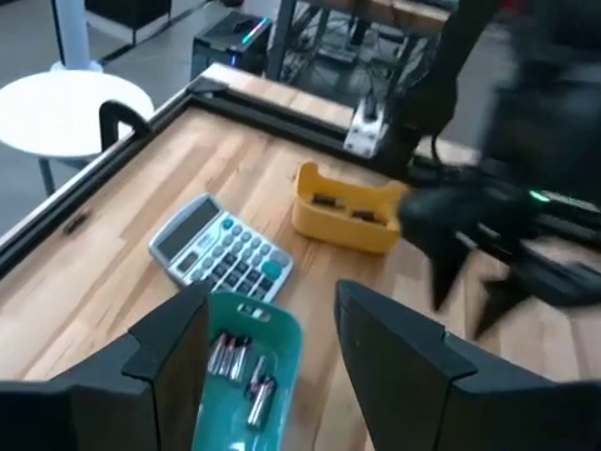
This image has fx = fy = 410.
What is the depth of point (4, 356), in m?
0.38
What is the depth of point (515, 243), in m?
0.31
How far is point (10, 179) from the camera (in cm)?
175.6
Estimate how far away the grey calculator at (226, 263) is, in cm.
47.3
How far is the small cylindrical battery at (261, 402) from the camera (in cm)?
36.4
